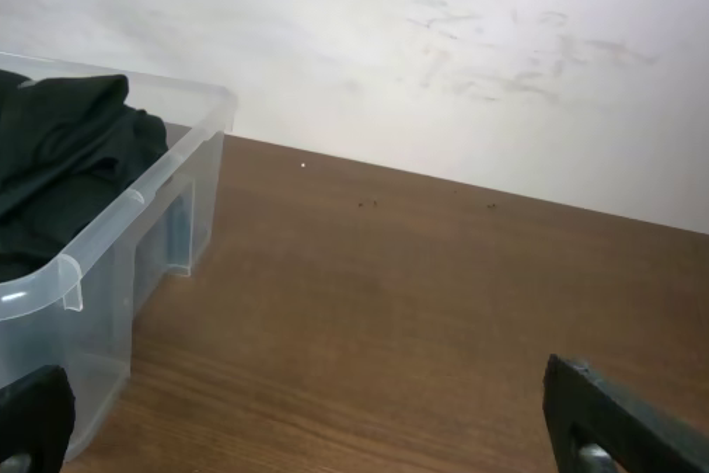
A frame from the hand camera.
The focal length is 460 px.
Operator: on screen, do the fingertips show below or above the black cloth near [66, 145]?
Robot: Below
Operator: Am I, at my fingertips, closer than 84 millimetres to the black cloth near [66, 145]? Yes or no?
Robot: No
